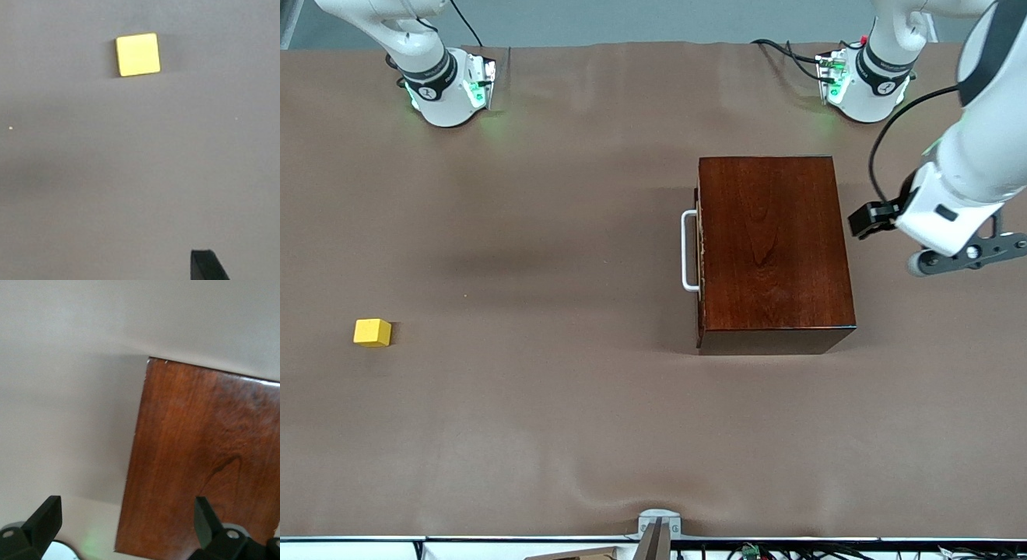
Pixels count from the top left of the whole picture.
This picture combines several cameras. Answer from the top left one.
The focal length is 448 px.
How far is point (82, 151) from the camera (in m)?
0.622
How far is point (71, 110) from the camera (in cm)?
61.6
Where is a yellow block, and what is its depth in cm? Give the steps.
Location: (137, 54)
Edges: (134, 34), (139, 75)
Span in pixels = √((139 - 134)² + (75 - 34)²) = 41 px
True span ≈ 5.3 cm
Depth = focal length × true span / span in pixels = 448 × 5.3 / 41 = 57.9 cm
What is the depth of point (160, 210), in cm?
63.0
